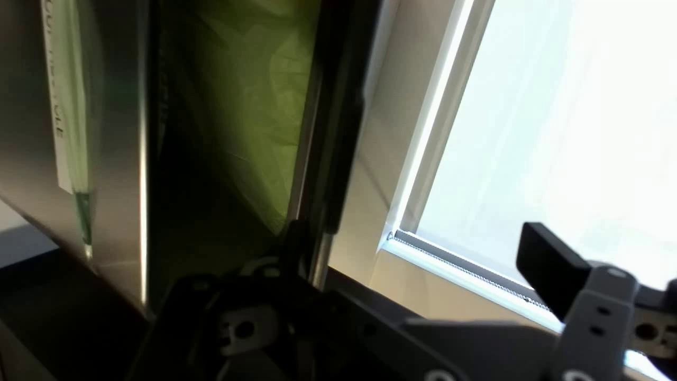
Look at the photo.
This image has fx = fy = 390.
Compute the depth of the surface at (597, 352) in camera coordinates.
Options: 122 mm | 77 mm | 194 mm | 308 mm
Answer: 77 mm
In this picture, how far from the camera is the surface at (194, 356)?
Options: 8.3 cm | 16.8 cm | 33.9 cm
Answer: 8.3 cm
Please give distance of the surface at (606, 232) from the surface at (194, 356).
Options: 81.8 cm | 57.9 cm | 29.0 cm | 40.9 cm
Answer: 81.8 cm
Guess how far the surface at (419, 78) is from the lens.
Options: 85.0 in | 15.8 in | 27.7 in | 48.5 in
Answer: 27.7 in
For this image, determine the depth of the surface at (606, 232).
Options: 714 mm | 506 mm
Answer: 714 mm
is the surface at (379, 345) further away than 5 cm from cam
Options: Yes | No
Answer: Yes
